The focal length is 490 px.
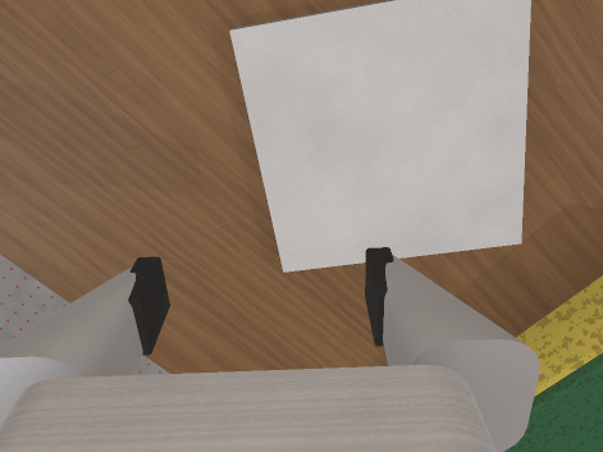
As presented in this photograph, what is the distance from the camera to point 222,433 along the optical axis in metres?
0.080

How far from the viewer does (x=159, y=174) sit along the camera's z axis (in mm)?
199

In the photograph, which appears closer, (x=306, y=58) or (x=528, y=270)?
(x=306, y=58)

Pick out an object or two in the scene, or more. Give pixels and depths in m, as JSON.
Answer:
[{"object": "tile", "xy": [392, 123], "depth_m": 0.178}]

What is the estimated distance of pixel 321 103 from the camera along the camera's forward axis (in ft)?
0.578

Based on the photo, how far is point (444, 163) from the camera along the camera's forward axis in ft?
0.606

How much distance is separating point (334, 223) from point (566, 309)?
0.358ft

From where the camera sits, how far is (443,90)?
0.565 ft

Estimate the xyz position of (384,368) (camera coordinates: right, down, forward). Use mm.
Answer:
(15, 26, 92)

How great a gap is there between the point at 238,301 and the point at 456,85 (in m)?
0.130

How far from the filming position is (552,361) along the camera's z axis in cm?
20.4

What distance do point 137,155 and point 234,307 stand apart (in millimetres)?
81

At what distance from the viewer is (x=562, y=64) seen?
17.3 cm

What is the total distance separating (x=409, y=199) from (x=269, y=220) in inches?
2.27

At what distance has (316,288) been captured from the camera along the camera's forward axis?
0.729 ft

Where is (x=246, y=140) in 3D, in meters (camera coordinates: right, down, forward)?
(-0.021, -0.033, 0.191)

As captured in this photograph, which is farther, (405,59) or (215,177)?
(215,177)
